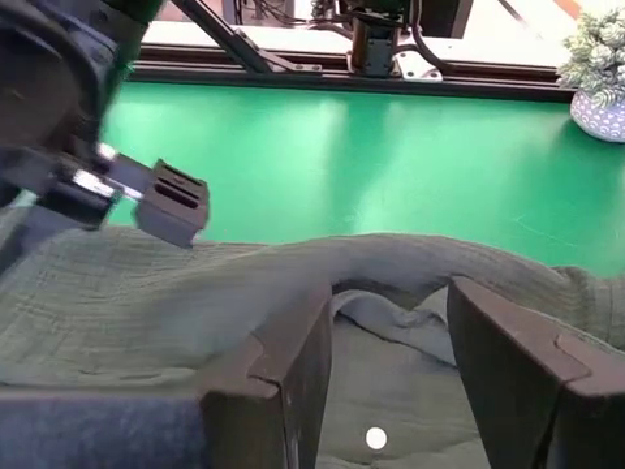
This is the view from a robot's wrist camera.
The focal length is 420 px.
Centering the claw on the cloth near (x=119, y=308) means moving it 15.8 centimetres left and 8.5 centimetres down.
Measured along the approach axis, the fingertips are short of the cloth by 14.1 centimetres.
